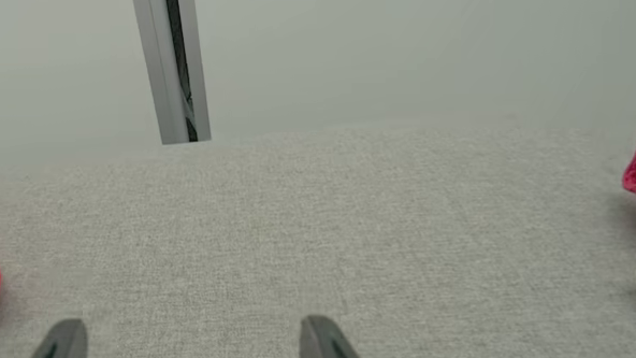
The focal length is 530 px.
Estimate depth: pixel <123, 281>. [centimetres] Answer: 22.7 cm
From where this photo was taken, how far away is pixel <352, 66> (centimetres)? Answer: 67.5 cm
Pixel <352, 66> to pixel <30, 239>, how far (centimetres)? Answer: 48.1 cm
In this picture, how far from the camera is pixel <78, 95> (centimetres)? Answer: 63.0 cm
